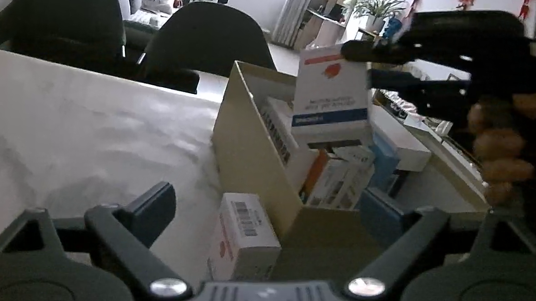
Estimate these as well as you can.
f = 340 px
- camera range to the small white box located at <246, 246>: 0.192 m
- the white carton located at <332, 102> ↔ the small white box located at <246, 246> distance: 0.127 m
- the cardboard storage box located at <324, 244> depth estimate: 0.220 m
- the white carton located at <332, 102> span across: 0.061 m
